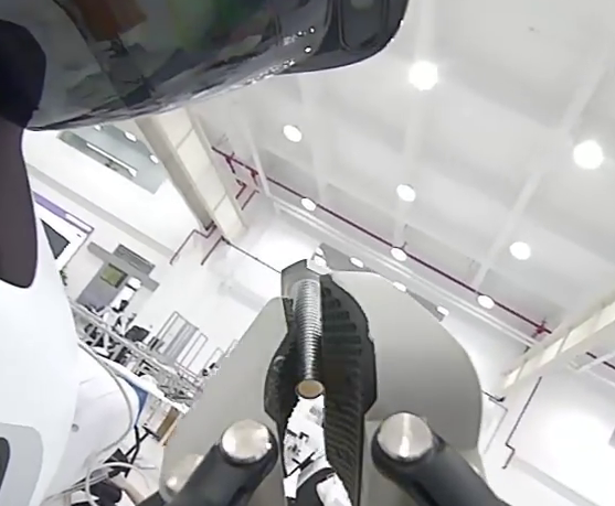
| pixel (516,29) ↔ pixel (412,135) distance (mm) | 1913 |
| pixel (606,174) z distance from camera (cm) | 502.3 |
